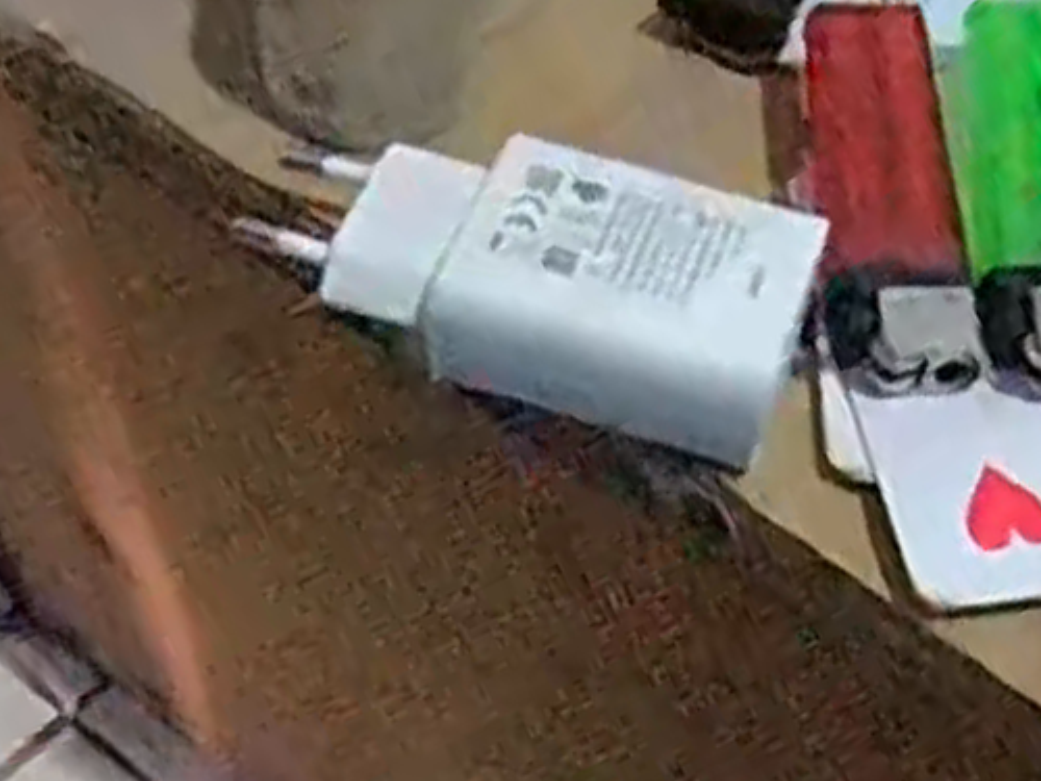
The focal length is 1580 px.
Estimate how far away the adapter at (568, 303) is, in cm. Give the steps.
Endpoints: (233, 220), (779, 389)
True size ≈ 8.7 cm
Apparent size = √((779 − 233)² + (389 − 220)²) = 572 px
Distance from the camera = focal length × true size / apparent size = 1580 × 8.7 / 572 = 24.0 cm
